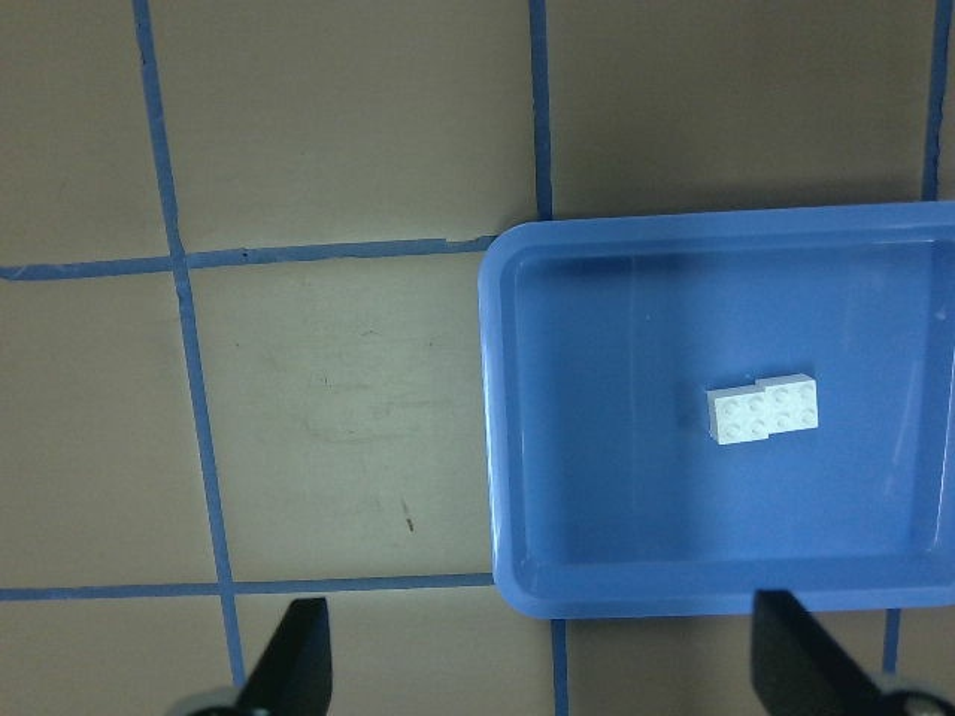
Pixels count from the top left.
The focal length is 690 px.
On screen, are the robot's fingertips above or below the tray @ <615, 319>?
below
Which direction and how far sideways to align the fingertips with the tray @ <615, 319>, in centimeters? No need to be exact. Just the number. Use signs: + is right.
7
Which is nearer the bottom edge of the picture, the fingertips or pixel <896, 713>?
pixel <896, 713>
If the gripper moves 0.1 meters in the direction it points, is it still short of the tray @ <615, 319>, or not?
yes
